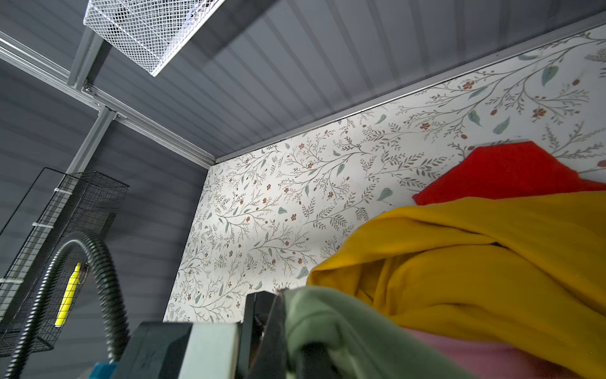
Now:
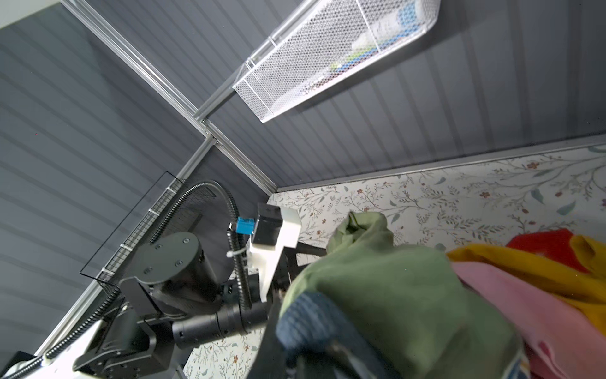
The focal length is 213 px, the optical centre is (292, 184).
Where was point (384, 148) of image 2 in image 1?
[320, 91]
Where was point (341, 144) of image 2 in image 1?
[272, 94]
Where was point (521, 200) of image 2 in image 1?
[459, 126]
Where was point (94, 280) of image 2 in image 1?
out of view
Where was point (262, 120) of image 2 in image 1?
[153, 73]
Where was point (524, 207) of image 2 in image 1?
[462, 133]
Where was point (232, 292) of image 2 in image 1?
moved
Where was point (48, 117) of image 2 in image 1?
out of view
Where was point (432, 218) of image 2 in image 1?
[377, 162]
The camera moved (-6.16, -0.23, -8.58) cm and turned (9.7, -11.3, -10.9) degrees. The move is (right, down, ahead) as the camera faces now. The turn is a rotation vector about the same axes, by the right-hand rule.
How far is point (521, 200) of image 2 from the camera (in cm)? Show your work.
In image 1: (459, 126)
Lens distortion: small
Without the rotation = (459, 126) rotated by (-9.7, 11.3, 10.9) degrees = (542, 198)
Disparity in x = 542 - 521 = 21 px
Pixels from centre = 542 - 292 = 250 px
Depth = (focal length · move right - pixels from centre · move ahead) / disparity = (213 · (-6.16) - 250 · (-8.58)) / 21 = (-1312.08 - (-2145)) / 21 = 832.92 / 21 = 39.7 cm
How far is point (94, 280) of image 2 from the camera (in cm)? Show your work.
In image 1: out of view, so can't triangulate
Depth by eye ≈ 63.0 cm
